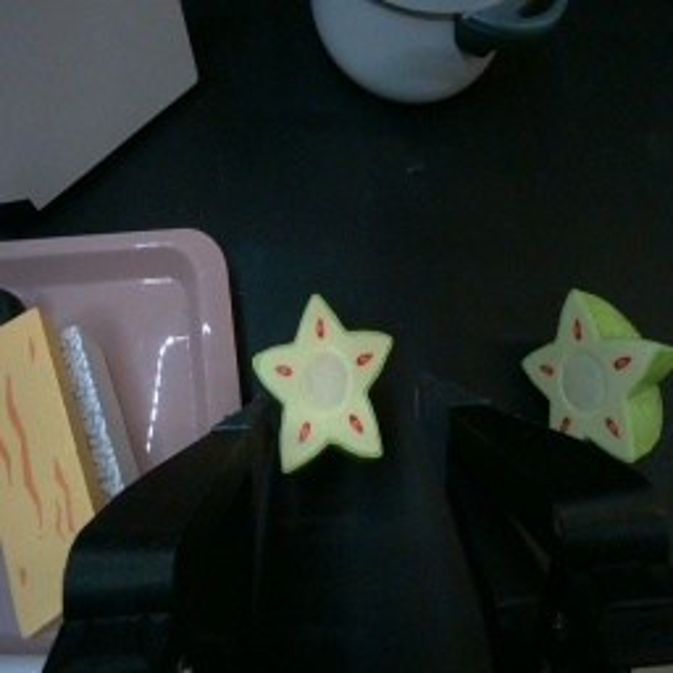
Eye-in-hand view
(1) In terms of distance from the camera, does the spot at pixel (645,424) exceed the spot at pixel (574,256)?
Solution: No
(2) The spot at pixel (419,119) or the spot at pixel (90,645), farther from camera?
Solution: spot at pixel (419,119)
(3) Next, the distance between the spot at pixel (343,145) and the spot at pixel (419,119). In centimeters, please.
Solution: 4.4
